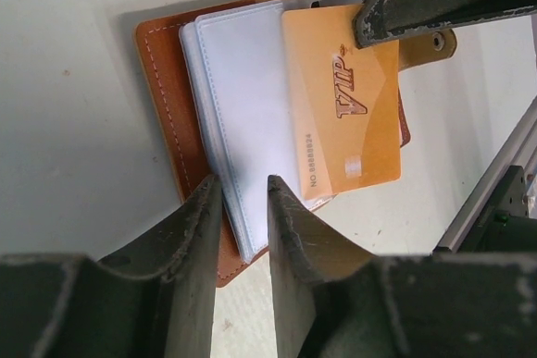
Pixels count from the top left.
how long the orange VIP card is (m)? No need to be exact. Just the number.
0.09
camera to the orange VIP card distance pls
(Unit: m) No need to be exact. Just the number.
0.18
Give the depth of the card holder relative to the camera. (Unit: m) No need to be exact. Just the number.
0.14
